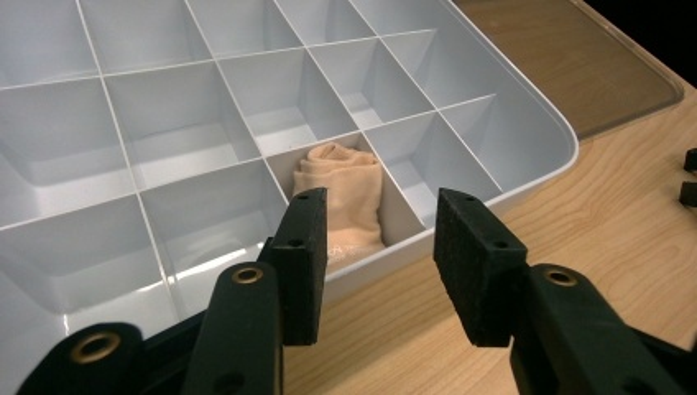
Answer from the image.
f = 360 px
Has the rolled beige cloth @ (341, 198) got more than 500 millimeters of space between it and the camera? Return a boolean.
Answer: false
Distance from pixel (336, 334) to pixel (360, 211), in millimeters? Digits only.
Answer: 72
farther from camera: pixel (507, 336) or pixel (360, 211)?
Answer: pixel (360, 211)
